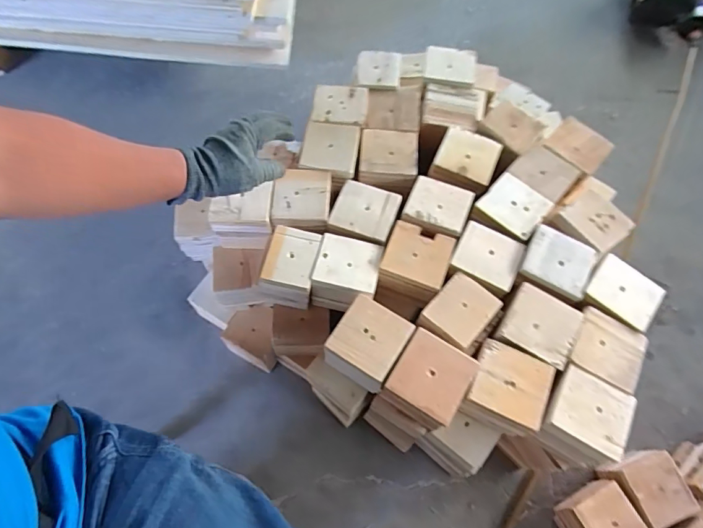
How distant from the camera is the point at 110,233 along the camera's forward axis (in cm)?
90.6

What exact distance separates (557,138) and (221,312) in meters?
0.678

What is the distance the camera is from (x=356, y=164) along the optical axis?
2.417 feet

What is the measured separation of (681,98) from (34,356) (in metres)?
1.615

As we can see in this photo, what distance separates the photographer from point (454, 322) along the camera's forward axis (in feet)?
2.038

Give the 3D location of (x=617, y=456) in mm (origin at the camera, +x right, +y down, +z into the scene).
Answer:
(328, 237, 552)

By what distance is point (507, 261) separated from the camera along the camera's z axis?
0.663 meters

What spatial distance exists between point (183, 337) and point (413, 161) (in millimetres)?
550

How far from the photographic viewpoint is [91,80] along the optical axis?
112.6cm

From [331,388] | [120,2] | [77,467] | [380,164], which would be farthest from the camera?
[120,2]

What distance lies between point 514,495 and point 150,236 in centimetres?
84.3

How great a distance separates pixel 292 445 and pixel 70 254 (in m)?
0.591

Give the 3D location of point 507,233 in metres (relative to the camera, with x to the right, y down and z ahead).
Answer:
(0.238, -0.046, 0.688)

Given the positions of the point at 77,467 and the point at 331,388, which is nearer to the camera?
the point at 77,467

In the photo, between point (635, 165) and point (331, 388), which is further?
point (635, 165)

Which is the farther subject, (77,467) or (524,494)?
(524,494)

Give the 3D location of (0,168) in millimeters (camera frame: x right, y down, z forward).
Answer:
(-294, -80, 370)

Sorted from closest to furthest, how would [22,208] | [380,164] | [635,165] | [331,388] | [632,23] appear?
[22,208], [331,388], [380,164], [635,165], [632,23]

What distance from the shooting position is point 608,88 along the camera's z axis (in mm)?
1361

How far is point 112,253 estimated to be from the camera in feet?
2.976

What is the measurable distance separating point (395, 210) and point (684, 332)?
0.718 metres

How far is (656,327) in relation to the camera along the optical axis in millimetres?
945

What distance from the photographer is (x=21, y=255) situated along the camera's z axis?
88.7 centimetres
